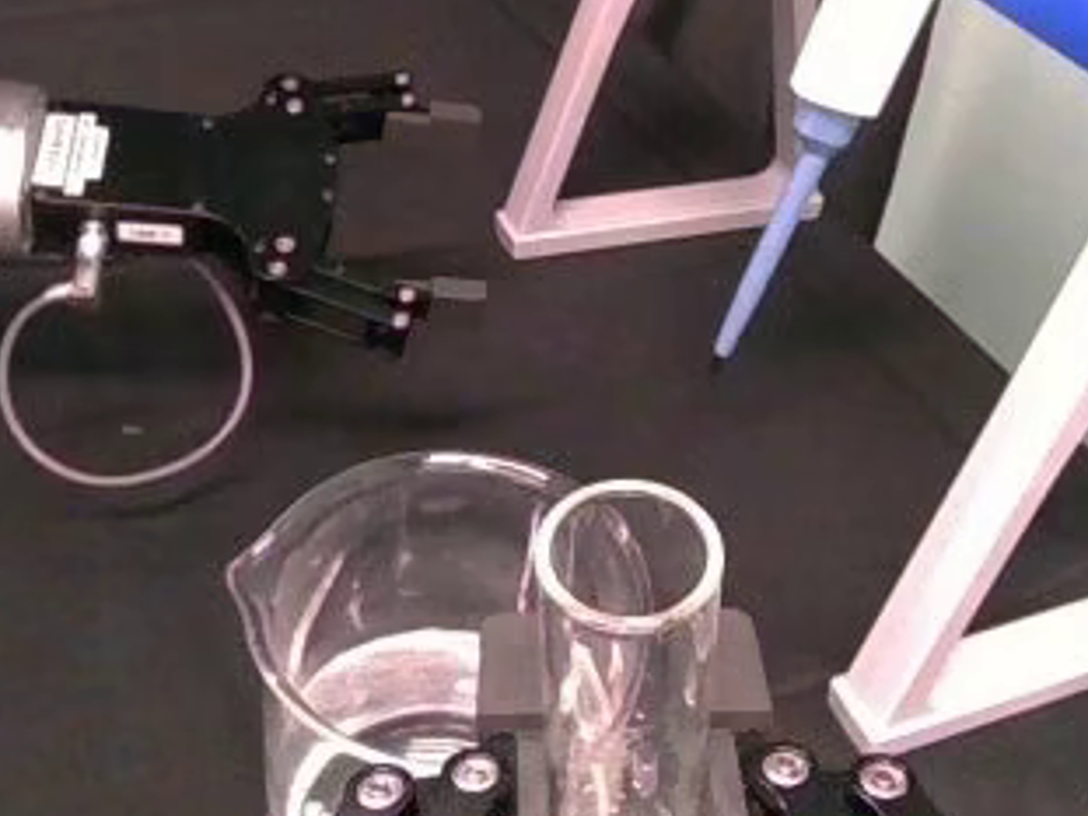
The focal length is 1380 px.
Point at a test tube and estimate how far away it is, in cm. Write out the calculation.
Pixel: (648, 663)
Opposite edges: (547, 707), (708, 707)
Apparent size = 708 − 547 = 161 px
Actual size ≈ 1.6 cm
Distance from the camera = focal length × actual size ÷ apparent size = 1380 × 1.6 ÷ 161 = 13.7 cm
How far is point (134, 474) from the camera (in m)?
0.451
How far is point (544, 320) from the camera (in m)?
0.592
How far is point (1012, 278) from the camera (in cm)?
97.4
